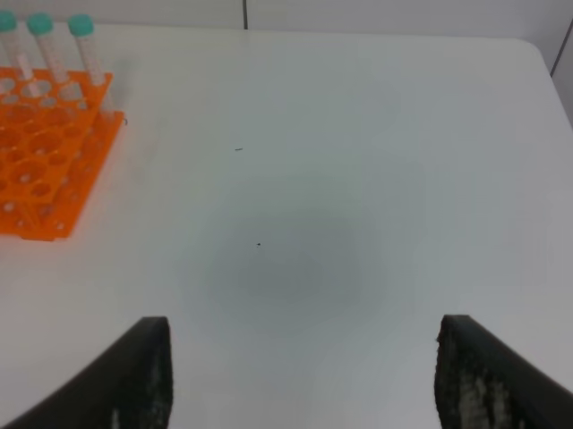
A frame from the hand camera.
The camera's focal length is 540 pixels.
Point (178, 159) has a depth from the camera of 20.6 inches.
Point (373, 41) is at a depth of 26.3 inches.
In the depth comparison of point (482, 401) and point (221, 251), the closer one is point (482, 401).
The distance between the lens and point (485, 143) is 21.4 inches.
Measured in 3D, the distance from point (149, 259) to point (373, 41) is 15.7 inches.
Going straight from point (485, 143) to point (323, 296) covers 9.7 inches.
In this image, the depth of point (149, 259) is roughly 17.5 inches.
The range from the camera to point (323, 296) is 16.6 inches.
